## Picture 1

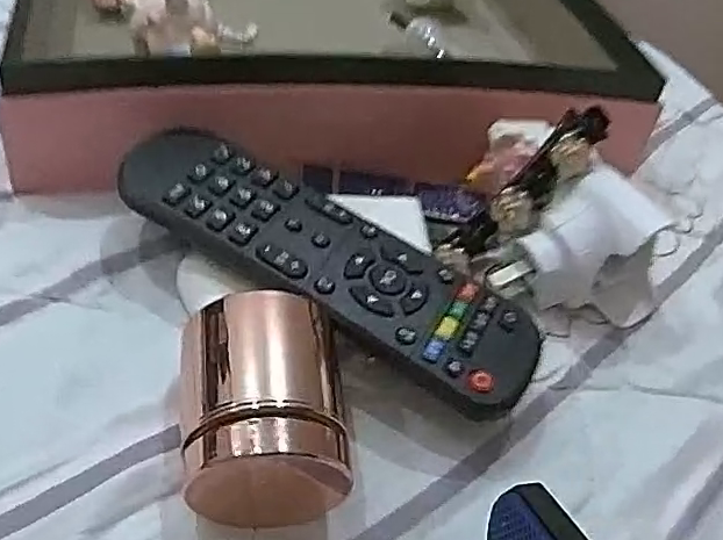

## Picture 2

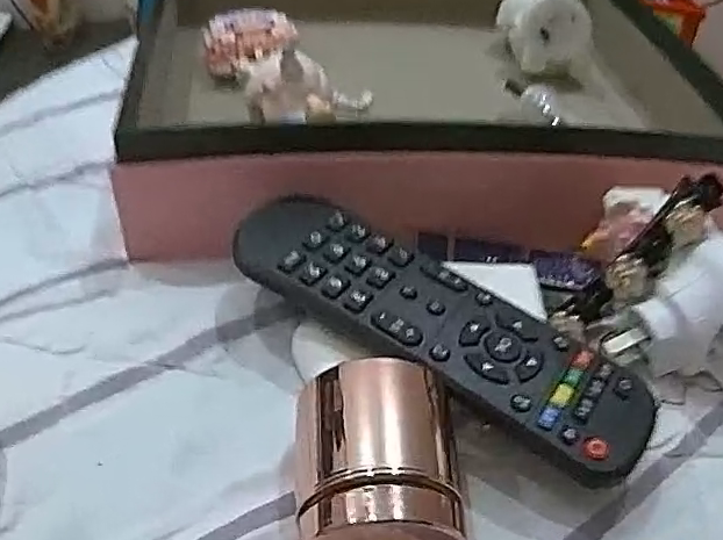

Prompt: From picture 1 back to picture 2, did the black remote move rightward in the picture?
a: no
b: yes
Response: b

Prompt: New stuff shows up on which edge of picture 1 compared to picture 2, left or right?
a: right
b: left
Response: a

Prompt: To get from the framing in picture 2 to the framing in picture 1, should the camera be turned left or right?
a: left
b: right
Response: b

